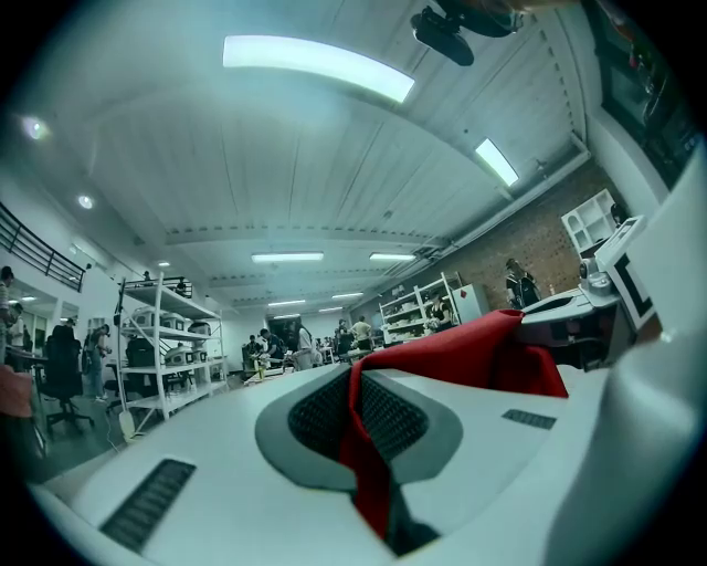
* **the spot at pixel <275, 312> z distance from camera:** 5.1 meters
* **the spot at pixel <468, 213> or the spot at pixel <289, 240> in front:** the spot at pixel <289, 240>
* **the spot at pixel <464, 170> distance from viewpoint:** 1.9 meters
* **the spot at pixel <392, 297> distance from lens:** 5.2 meters
